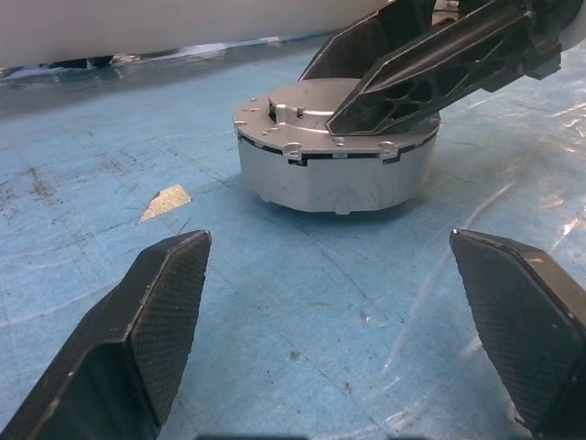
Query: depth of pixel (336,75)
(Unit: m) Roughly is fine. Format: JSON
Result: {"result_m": 0.18}
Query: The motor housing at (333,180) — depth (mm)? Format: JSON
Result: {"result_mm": 137}
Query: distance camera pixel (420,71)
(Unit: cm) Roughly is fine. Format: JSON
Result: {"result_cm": 12}
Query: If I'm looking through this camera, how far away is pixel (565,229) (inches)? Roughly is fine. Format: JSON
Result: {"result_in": 6}
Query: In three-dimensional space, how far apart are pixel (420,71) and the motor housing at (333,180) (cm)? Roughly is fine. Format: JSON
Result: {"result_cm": 5}
